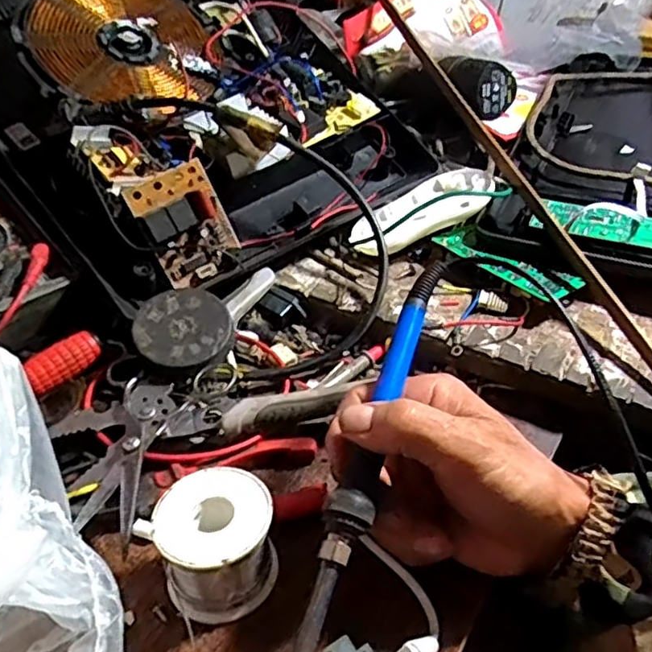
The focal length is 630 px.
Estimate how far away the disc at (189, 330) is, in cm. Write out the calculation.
Endpoints: (130, 330), (235, 330)
Real span ≈ 6.4 cm
Span in pixels = 235 - 130 = 105 px
Depth = focal length * real span / span in pixels = 630 * 6.4 / 105 = 38.4 cm
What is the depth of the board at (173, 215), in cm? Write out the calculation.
Endpoints: (157, 172), (209, 280)
Real span ≈ 8.3 cm
Span in pixels = sqrt((209 - 157)^2 + (280 - 172)^2) = 120 px
Depth = focal length * real span / span in pixels = 630 * 8.3 / 120 = 43.6 cm
